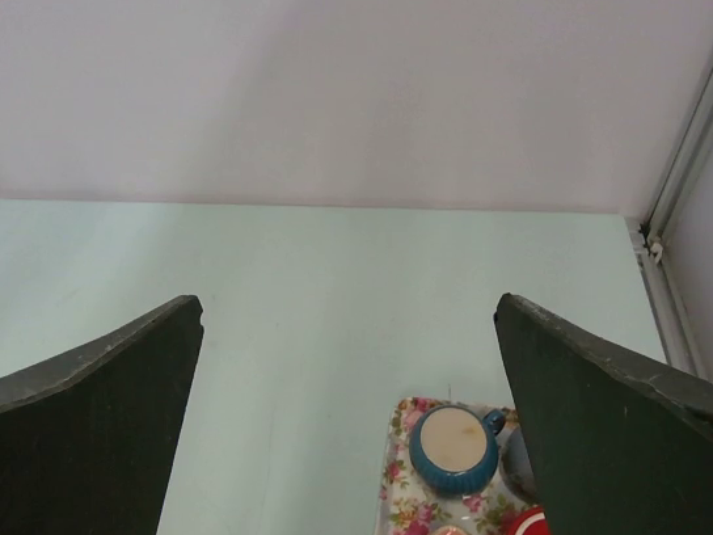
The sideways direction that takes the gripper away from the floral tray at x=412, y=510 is left.
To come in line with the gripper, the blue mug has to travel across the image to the left.
